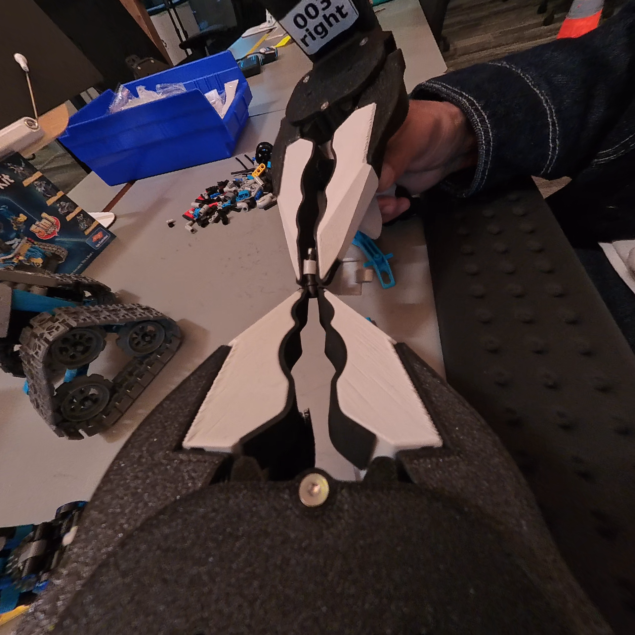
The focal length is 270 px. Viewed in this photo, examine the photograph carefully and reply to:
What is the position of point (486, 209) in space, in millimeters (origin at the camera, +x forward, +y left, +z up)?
(237, -151, 96)

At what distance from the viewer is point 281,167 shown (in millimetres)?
179

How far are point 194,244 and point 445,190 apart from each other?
0.984 feet

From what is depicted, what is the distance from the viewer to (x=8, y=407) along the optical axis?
256 mm

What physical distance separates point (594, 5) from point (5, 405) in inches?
88.11

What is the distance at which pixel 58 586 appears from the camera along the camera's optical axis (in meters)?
0.043

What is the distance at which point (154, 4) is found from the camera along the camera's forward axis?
10.457 ft

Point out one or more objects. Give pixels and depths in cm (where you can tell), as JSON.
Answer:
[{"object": "small black pin", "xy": [312, 288]}, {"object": "grey sleeve", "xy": [309, 265], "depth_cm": 14.5}, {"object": "smooth grey table", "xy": [213, 275], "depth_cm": 30.2}]

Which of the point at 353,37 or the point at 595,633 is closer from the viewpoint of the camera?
the point at 595,633

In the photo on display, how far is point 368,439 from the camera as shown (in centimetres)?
6.7

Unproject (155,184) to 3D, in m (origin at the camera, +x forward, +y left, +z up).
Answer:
(0.482, 0.293, 0.242)

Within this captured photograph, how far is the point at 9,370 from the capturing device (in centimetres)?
24.2

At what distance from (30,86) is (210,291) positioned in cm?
34.1

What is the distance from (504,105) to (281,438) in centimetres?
28.7

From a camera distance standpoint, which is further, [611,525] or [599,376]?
[599,376]

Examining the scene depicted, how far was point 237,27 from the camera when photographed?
2.448 metres

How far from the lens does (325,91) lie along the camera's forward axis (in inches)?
6.65

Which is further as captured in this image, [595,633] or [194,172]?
[194,172]
